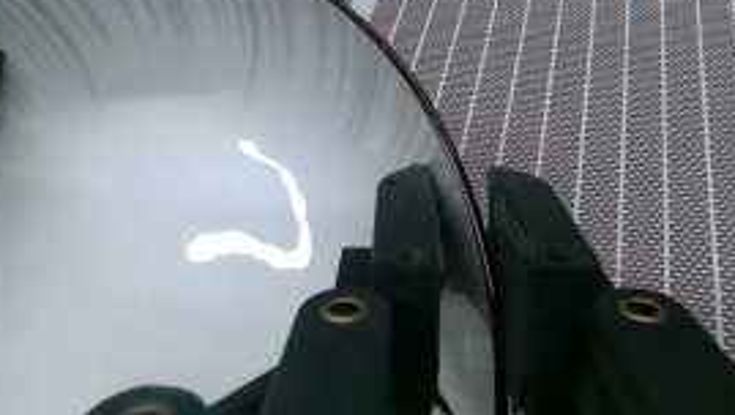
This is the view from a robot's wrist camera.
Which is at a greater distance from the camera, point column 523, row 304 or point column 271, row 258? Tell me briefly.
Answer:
My answer is point column 271, row 258.
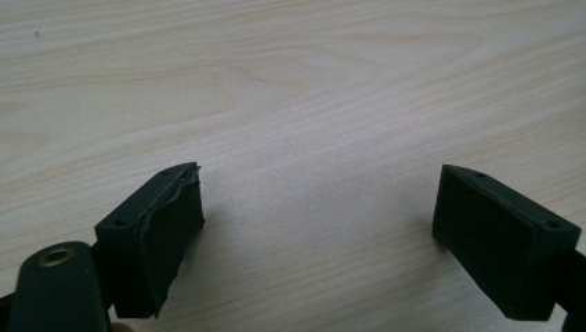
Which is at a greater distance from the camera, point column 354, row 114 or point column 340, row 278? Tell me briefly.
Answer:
My answer is point column 354, row 114.
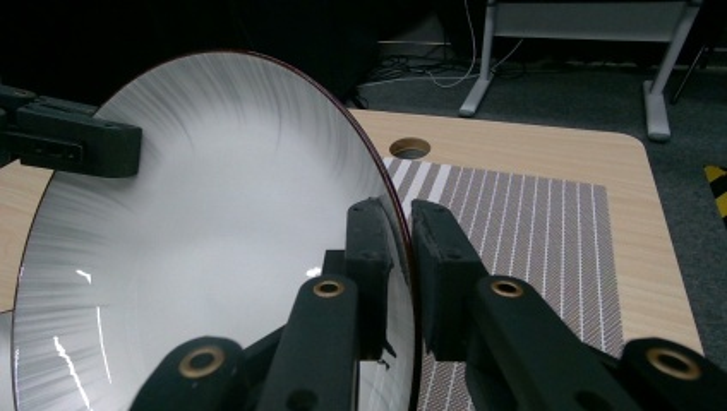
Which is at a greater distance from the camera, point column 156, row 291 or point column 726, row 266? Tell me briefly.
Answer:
My answer is point column 726, row 266.
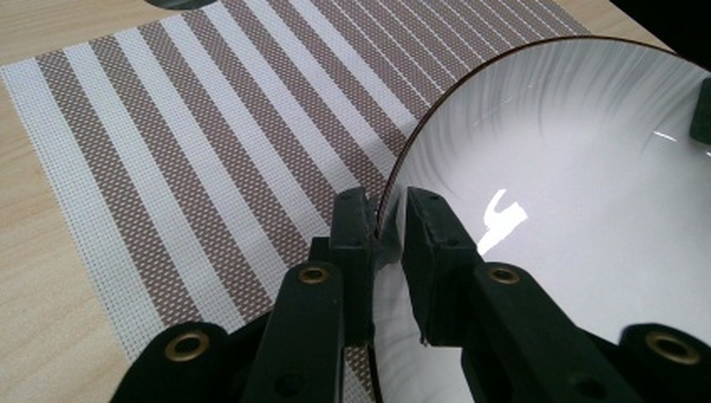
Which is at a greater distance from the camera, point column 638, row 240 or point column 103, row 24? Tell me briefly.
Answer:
My answer is point column 103, row 24.
